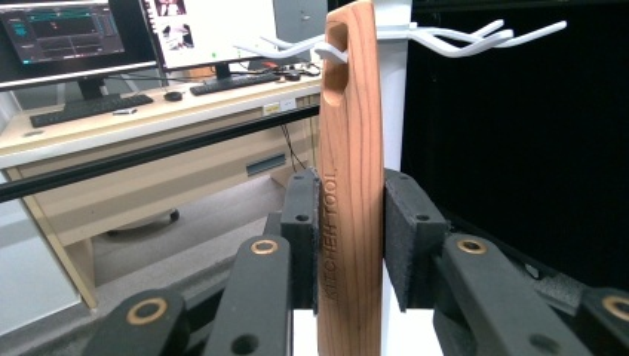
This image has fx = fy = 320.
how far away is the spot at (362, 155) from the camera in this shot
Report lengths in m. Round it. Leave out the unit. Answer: 0.09
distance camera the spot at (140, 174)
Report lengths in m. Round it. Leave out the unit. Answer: 1.33
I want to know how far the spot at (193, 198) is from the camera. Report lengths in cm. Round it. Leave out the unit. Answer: 150
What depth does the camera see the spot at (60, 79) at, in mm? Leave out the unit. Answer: 1378
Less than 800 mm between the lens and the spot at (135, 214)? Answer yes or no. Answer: No
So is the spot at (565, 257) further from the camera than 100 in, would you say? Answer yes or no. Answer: No
